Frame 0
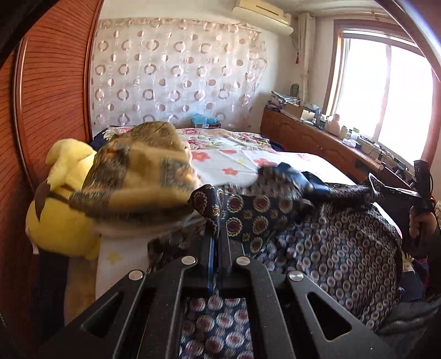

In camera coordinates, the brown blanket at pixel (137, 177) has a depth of 0.23 m.
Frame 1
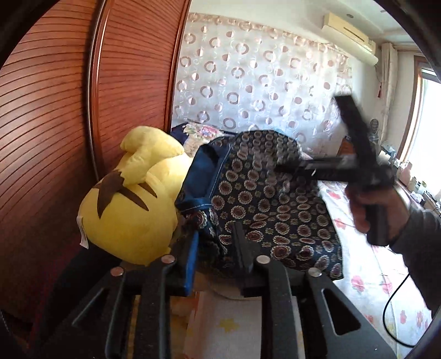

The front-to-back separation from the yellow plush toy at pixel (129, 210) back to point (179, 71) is 1.33 m.
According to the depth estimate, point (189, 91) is 1.75 m from the camera.
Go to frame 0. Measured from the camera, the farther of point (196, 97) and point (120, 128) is point (196, 97).
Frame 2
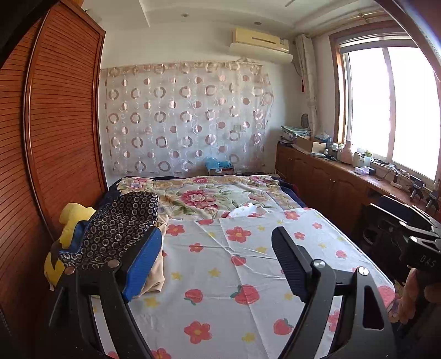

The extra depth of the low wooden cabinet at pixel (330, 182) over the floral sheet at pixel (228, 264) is 1.05 m.
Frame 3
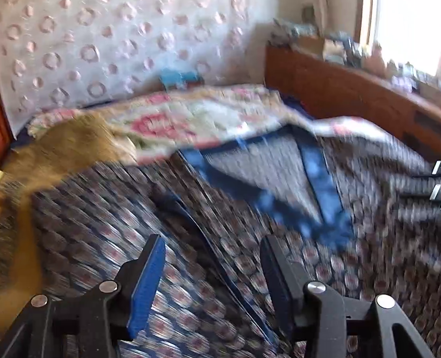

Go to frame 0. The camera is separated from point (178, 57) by 1.50 m.
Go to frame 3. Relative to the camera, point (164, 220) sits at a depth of 0.22 m.
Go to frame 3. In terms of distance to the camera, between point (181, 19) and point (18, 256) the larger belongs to point (181, 19).
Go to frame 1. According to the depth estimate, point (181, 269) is 0.07 m from the camera.
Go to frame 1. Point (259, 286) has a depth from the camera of 0.06 m.
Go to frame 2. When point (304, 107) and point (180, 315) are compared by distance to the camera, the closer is point (180, 315).
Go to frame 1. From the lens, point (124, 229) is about 0.27 m away.
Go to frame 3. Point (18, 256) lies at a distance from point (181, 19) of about 2.01 m.
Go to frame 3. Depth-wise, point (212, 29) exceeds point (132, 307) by 1.70 m.
